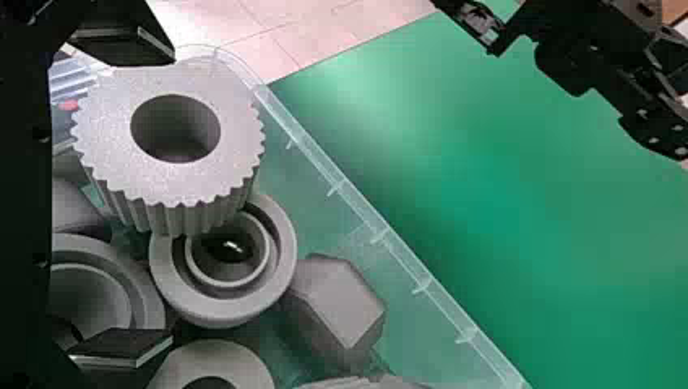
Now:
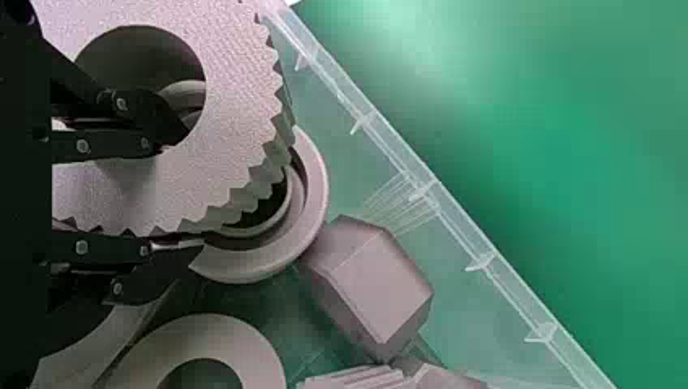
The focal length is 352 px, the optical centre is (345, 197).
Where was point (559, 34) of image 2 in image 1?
[477, 109]
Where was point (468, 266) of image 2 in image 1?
[414, 289]
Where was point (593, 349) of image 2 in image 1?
[517, 361]
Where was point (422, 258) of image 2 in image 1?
[380, 286]
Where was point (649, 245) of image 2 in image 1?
[554, 275]
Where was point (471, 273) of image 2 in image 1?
[416, 294]
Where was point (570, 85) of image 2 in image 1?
[488, 148]
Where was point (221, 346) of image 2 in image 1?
[224, 365]
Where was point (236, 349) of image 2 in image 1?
[235, 368]
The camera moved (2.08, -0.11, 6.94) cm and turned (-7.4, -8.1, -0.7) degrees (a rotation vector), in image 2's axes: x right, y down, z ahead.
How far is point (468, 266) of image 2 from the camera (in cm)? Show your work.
Match in image 1: (414, 289)
Lens distortion: small
Corrected for the turn = (414, 289) rotated by (7.4, 8.1, 0.7) degrees = (464, 245)
Disparity in y = 245 - 266 = -21 px
Pixels from centre = 245 - 197 = 48 px
Depth = (focal length * move down - pixels from centre * move ahead) / disparity = (352 * (-0.11) - 48 * 6.94) / (-21) = (-38.72 - 333.12) / (-21) = -371.84 / (-21) = 17.7 cm
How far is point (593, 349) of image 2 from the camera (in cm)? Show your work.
Match in image 1: (517, 361)
Lens distortion: small
Corrected for the turn = (517, 361) rotated by (7.4, 8.1, 0.7) degrees = (570, 322)
Disparity in y = 322 - 349 = -27 px
Pixels from centre = 322 - 197 = 125 px
Depth = (focal length * move down - pixels from centre * move ahead) / disparity = (352 * (-0.11) - 125 * 6.94) / (-27) = (-38.72 - 867.5) / (-27) = -906.22 / (-27) = 33.6 cm
